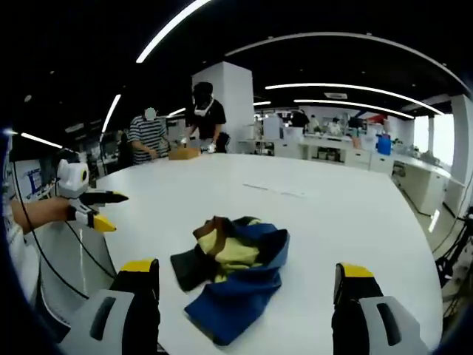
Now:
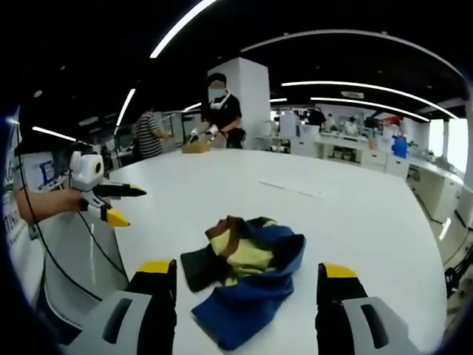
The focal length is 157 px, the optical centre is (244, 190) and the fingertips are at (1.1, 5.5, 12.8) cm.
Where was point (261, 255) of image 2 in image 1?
[247, 252]
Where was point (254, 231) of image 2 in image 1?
[239, 230]
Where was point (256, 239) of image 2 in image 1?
[241, 237]
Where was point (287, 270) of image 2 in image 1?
[273, 264]
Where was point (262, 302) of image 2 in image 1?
[251, 297]
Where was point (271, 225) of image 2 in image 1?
[256, 224]
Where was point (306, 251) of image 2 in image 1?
[291, 246]
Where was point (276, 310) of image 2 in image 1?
[265, 305]
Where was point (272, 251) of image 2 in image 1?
[258, 248]
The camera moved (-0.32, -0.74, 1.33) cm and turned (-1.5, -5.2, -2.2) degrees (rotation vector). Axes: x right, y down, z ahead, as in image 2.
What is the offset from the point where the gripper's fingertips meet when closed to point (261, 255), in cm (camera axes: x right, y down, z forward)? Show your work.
In image 1: (247, 252)
Lens distortion: small
Corrected for the turn = (247, 252) rotated by (1.5, 5.2, 2.2) degrees = (259, 248)
Disparity in y = 248 − 255 = -7 px, too small to triangulate
Estimated depth ≈ 23.4 cm
Right of the camera ≈ 2.7 cm
Down from the camera ≈ 10.4 cm
Offset = (right, down, depth) − fingertips = (2.7, 10.4, 23.4) − (1.1, 5.5, 12.8) = (1.6, 4.9, 10.6) cm
If I closed now, would that point be between the fingertips? no
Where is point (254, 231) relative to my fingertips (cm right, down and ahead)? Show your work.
In image 1: (239, 230)
Lens distortion: small
Corrected for the turn = (239, 230) rotated by (1.5, 5.2, 2.2) degrees = (252, 226)
Disparity in y = 226 − 231 = -5 px, too small to triangulate
Estimated depth ≈ 26.8 cm
Right of the camera ≈ 1.8 cm
Down from the camera ≈ 7.3 cm
Offset = (right, down, depth) − fingertips = (1.8, 7.3, 26.8) − (1.1, 5.5, 12.8) = (0.7, 1.8, 14.0) cm
If I closed now, would that point be between the fingertips? no
